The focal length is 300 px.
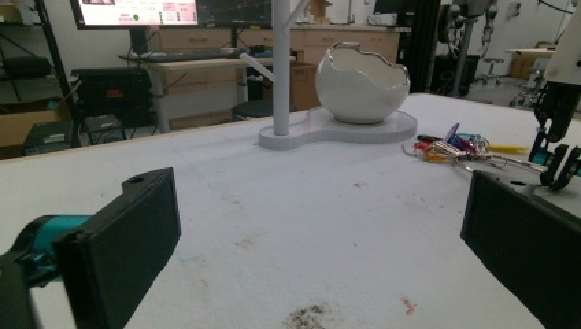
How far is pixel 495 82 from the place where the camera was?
446.4 centimetres

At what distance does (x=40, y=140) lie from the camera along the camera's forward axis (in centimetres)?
124.7

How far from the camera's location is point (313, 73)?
229.0cm

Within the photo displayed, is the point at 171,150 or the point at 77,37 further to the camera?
the point at 77,37

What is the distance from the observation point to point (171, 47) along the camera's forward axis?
2226mm

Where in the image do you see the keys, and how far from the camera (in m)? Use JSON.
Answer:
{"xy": [456, 145], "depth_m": 0.352}

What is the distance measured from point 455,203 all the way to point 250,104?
1287 mm

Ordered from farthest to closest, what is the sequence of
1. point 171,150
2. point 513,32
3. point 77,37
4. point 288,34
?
point 513,32, point 77,37, point 171,150, point 288,34

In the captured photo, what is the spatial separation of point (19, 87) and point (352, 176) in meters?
3.184

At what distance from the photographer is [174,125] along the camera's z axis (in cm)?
199.6

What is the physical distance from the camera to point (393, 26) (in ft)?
11.036

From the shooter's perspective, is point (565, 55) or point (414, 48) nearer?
point (565, 55)

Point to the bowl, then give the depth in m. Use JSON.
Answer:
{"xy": [363, 82], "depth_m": 0.380}

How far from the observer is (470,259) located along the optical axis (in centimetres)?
18.7

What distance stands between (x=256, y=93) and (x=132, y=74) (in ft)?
2.967

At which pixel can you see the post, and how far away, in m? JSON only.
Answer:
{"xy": [280, 70], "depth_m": 0.348}

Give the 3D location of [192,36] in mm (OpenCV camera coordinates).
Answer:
(-728, -957, 2223)

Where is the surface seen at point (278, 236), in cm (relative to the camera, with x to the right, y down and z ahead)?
(-0.7, 5.1, 20.9)

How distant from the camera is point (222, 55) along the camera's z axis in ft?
5.360

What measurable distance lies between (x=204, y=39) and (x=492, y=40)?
4026 millimetres
